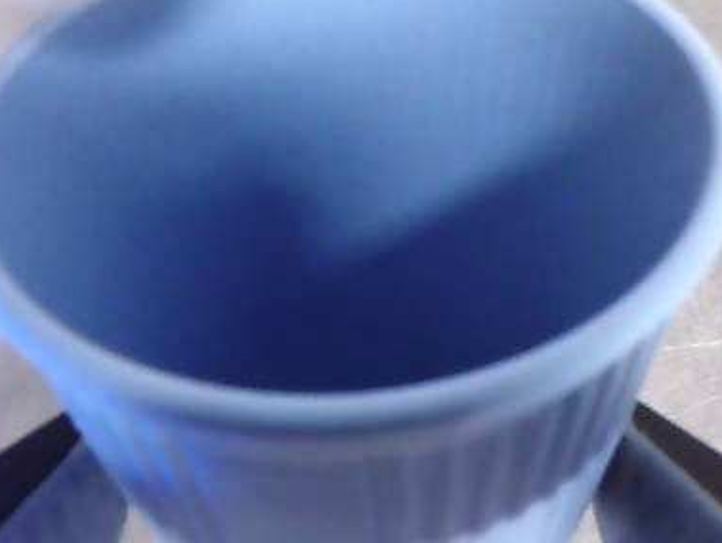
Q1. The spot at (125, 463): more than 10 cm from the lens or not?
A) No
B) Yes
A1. A)

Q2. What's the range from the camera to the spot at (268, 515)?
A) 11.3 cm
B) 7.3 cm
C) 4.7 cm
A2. B)

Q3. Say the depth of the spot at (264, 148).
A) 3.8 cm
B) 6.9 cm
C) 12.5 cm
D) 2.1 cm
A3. C)

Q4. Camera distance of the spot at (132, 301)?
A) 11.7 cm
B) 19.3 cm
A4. A)

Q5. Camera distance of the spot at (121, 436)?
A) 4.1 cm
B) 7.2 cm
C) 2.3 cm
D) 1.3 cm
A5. B)

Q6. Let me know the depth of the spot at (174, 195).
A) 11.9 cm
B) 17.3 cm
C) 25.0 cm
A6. A)

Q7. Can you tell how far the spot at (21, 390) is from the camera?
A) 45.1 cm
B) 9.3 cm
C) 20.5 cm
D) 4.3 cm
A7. C)

